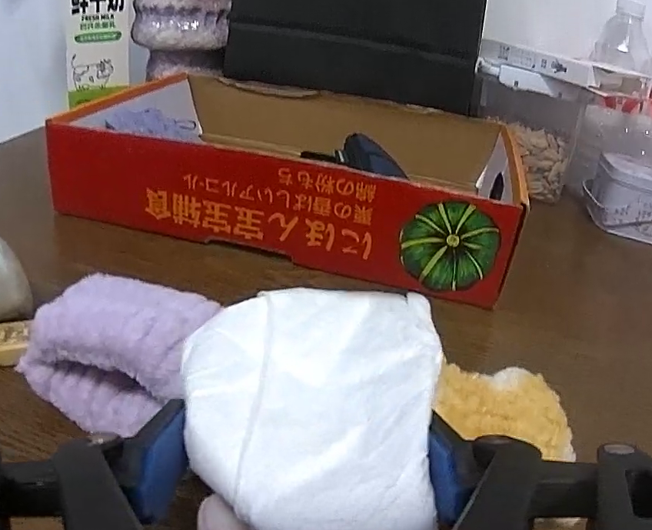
Query: How much farther than the surface at (x=174, y=321) is the surface at (x=217, y=249) from the camera, in meters?
Result: 0.172 m
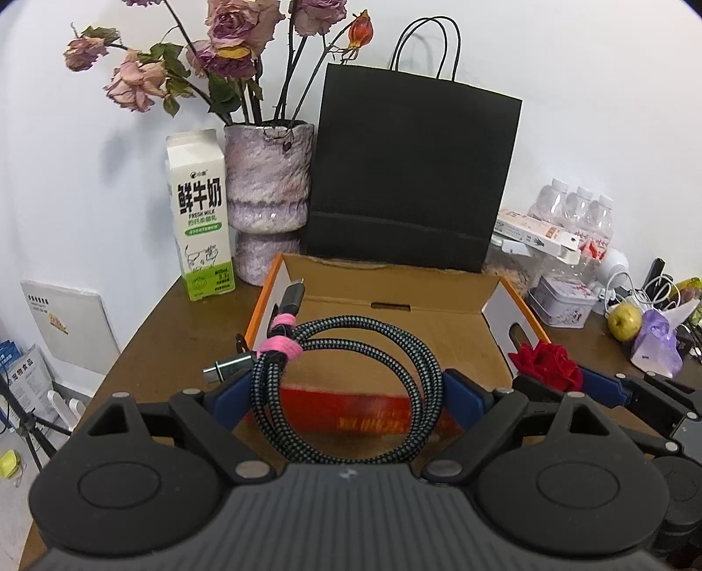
Query: How much farther than the surface at (x=219, y=72) is the surface at (x=385, y=247) from the camera, in meters?
Result: 0.182 m
